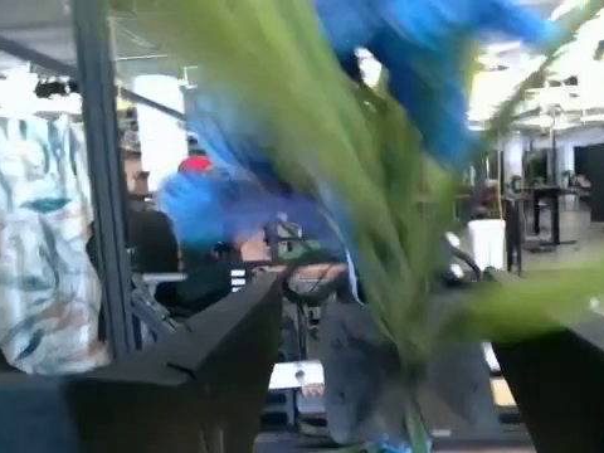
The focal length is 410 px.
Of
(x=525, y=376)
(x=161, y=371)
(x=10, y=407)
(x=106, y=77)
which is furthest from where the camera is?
(x=106, y=77)

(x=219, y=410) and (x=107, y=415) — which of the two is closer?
(x=107, y=415)

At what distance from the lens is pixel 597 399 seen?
0.060m

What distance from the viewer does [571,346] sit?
0.066 meters

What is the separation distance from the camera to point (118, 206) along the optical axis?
1.922 feet

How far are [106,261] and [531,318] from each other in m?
0.595

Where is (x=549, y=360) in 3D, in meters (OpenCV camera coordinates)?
(0.046, 0.025, 0.073)

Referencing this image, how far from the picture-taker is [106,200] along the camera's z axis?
58.1 centimetres

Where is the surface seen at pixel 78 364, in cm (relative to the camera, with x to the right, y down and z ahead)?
(-160.2, 99.4, 306.8)

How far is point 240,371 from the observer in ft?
0.256

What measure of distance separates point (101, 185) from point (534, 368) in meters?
0.601

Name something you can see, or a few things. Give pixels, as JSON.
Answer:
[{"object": "blurred stems", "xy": [394, 290]}]

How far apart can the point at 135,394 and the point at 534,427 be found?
0.076 m

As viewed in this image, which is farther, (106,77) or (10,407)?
(106,77)

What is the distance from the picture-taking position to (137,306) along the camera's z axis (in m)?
0.592

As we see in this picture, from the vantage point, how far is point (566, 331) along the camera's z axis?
6.9 cm

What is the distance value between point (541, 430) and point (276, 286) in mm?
64

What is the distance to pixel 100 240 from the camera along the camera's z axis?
1.906 ft
